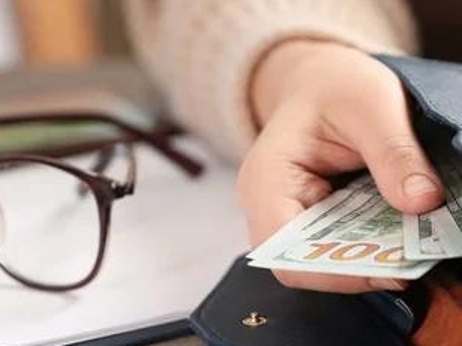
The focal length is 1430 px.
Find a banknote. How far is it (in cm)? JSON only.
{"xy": [344, 238], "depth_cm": 51.2}
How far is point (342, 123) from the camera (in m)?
0.57
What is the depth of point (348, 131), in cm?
56.7
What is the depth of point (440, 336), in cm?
49.7
